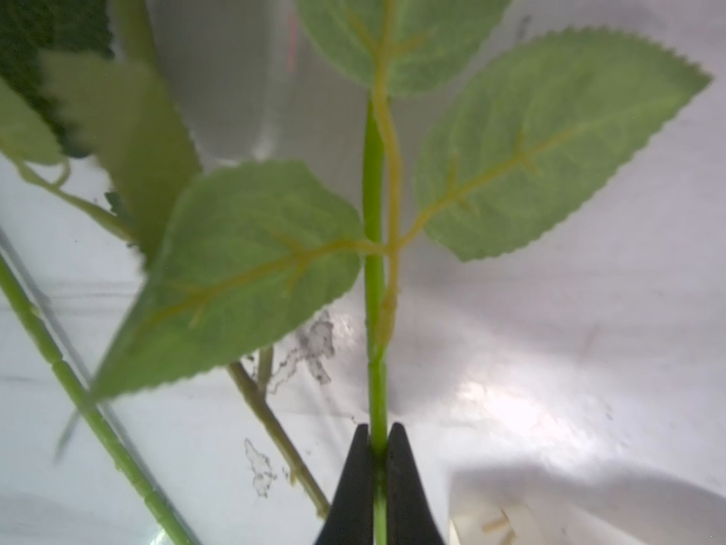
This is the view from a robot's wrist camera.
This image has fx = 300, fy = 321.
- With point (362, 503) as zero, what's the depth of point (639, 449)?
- 21 millimeters
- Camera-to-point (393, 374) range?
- 98 millimeters
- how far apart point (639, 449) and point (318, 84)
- 132 millimeters
